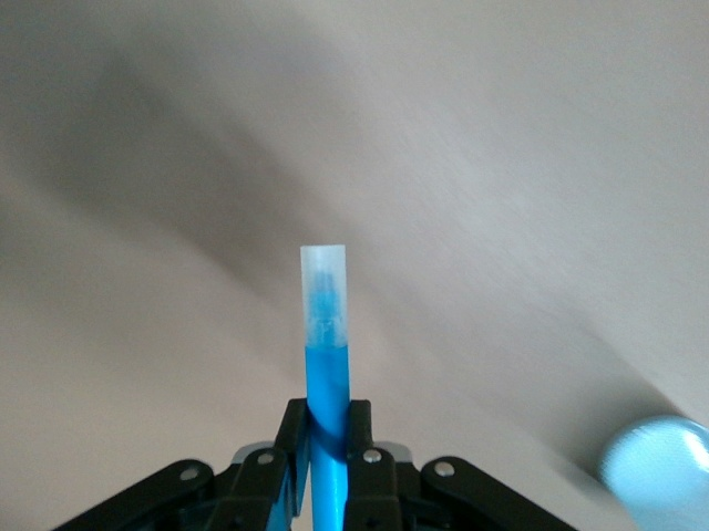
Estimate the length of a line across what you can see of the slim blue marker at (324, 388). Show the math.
Real size ≈ 1.4 cm
Opposite edges: (307, 389), (348, 387)
Size in the image = sqrt((348 - 307)^2 + (389 - 387)^2) = 41 px
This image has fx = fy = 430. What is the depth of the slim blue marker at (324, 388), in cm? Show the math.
Distance from the camera = focal length * real size / size in the image = 430 * 1.4 / 41 = 14.7 cm
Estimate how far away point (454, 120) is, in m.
0.233
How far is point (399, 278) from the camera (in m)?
0.262
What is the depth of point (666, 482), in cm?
30.0
